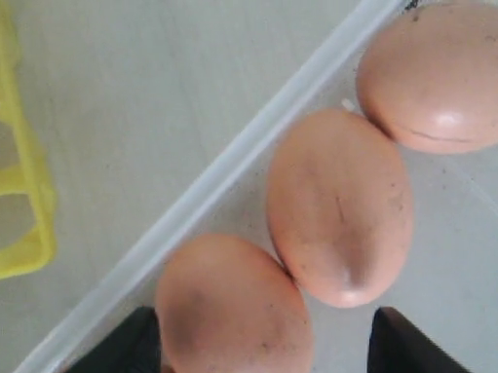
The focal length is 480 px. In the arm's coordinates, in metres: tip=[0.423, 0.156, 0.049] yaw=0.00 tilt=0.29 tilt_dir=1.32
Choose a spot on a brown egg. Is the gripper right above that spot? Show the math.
Brown egg: pixel (340, 199)
Spot straight below the gripper: (266, 332)
Gap right in the picture ≈ 0.019 m
Gap up in the picture ≈ 0.036 m
Picture right, in the arm's axes = (cos(yaw), sin(yaw)) = (cos(0.00), sin(0.00)) = (1.000, 0.000)
Picture up, in the arm's axes = (-sin(yaw), cos(yaw)) = (0.000, 1.000)
Move = gap right × picture right + gap up × picture up = 0.019 × (1.000, 0.000) + 0.036 × (0.000, 1.000) = (0.019, 0.036) m
Goal = tip + move = (0.423, 0.156) + (0.019, 0.036) = (0.442, 0.192) m
Length of the move = √(0.019² + 0.036²) = 0.041 m
Lined up (within 0.02 m)? 0.041 ≥ 0.02, so no
